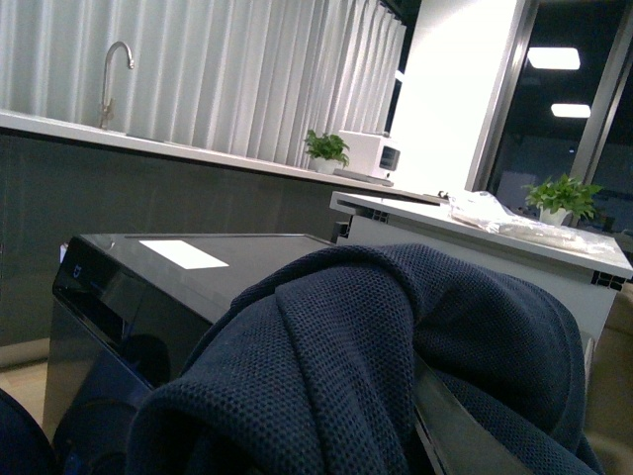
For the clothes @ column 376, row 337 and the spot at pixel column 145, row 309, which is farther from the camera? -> spot at pixel column 145, row 309
